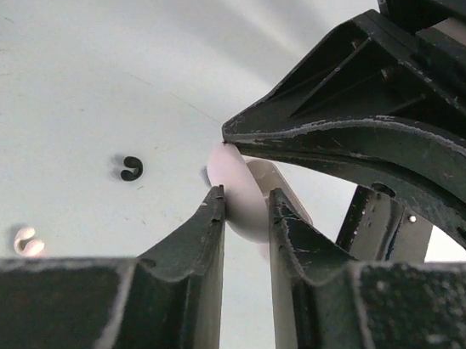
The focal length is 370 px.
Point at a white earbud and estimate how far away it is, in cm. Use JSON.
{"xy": [27, 241], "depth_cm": 34.4}
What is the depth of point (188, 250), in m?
0.09
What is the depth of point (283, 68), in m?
0.53
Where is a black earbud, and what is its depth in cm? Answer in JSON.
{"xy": [132, 168], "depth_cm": 40.1}
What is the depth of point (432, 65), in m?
0.11
